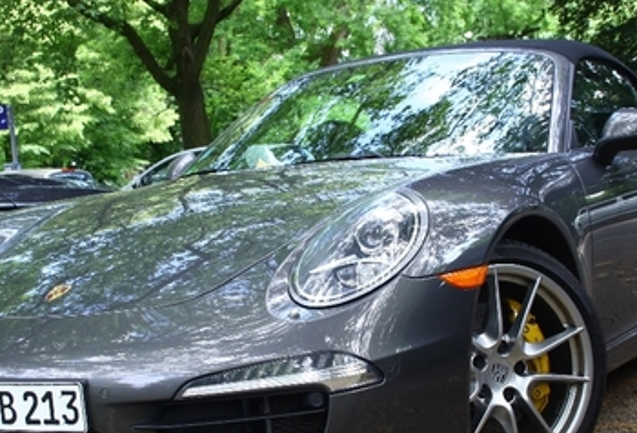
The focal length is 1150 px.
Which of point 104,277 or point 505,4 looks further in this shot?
point 505,4

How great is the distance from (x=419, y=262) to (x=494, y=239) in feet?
0.91

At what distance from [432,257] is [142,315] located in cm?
72

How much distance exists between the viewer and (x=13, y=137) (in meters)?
21.9

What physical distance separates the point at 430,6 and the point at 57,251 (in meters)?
27.6

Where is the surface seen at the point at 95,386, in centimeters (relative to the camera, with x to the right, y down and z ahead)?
(-51, 39, 262)

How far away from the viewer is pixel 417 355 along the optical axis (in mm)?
2660

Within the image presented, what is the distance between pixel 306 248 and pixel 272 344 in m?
0.37

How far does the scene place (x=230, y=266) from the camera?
2924 millimetres

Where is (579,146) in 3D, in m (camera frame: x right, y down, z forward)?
(0.87, -0.23, 3.81)

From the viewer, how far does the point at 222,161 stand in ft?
13.9

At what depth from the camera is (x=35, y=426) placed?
269cm

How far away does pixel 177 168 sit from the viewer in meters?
4.47

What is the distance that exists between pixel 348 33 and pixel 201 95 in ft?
31.3

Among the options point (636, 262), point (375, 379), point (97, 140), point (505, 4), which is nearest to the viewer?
point (375, 379)

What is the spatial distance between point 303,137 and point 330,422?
67.0 inches

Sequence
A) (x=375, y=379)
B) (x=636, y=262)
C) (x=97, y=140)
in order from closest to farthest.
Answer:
(x=375, y=379), (x=636, y=262), (x=97, y=140)

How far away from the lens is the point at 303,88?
14.7 ft

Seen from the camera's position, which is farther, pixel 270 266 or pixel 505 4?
pixel 505 4

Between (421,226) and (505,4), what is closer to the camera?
(421,226)

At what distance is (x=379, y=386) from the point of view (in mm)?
2593

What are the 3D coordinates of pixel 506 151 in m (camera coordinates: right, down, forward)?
(0.59, -0.20, 3.61)

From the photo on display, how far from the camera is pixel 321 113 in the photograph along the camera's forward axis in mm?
4191
